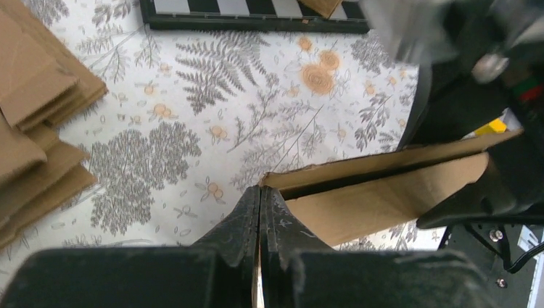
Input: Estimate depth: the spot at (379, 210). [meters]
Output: 0.179 meters.
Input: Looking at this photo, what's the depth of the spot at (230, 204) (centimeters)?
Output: 29.6 centimeters.
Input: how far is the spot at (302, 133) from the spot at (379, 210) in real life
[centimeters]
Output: 18.7 centimeters.
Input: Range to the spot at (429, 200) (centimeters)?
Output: 19.4 centimeters.
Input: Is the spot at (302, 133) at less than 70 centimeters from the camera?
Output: Yes.
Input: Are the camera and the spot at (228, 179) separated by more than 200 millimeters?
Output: Yes.
